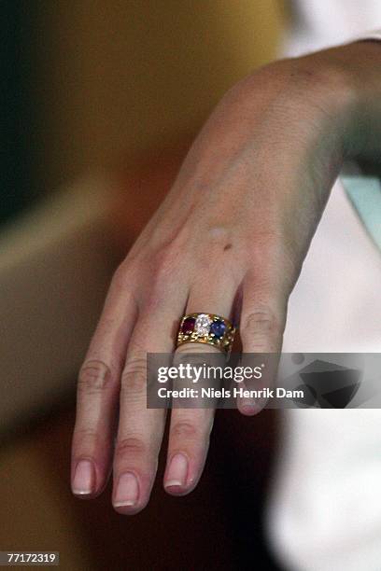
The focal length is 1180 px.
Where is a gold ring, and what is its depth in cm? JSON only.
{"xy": [206, 330], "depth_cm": 42.8}
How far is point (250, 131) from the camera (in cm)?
49.9
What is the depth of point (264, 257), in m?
0.445
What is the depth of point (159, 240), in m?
0.488
